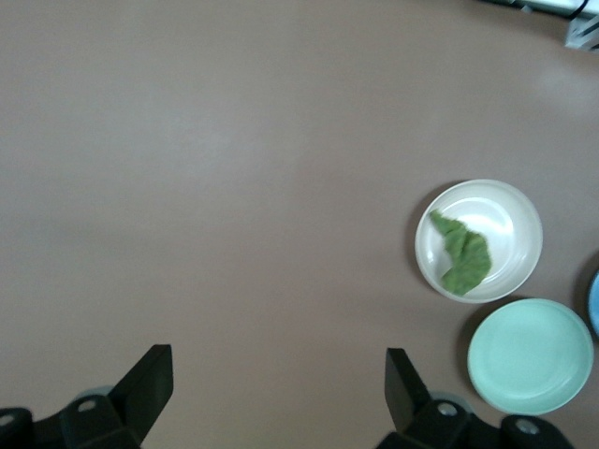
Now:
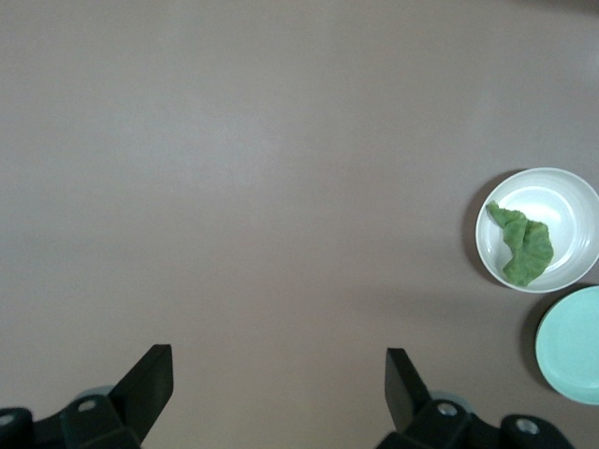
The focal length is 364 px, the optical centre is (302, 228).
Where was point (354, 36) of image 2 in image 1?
[307, 36]
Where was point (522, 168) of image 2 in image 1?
[465, 179]
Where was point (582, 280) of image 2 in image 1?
[516, 292]
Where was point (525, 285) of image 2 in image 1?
[462, 295]
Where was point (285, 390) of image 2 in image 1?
[222, 388]
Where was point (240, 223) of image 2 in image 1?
[184, 217]
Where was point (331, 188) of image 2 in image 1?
[277, 187]
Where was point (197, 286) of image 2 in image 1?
[138, 278]
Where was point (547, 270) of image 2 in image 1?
[485, 281]
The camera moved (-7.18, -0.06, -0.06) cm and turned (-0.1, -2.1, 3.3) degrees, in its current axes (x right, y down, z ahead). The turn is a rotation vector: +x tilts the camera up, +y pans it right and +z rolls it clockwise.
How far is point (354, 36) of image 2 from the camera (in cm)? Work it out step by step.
In image 1: (307, 36)
Lens distortion: small
Corrected for the turn = (307, 36) rotated by (0.1, 2.1, -3.3) degrees = (309, 35)
Shift in x = 309 - 354 = -45 px
Pixels from centre = 309 - 302 = 7 px
Depth = (focal length * move right - pixels from centre * move ahead) / shift = (364 * (-7.18) - 7 * (-0.06)) / (-45) = (-2613.52 - (-0.42)) / (-45) = -2613.1 / (-45) = 58.1 cm
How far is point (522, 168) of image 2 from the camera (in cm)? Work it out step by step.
In image 1: (465, 179)
Lens distortion: small
Corrected for the turn = (465, 179) rotated by (0.1, 2.1, -3.3) degrees = (478, 168)
Shift in x = 478 - 522 = -44 px
Pixels from centre = 478 - 302 = 176 px
Depth = (focal length * move right - pixels from centre * move ahead) / shift = (364 * (-7.18) - 176 * (-0.06)) / (-44) = (-2613.52 - (-10.56)) / (-44) = -2602.96 / (-44) = 59.2 cm
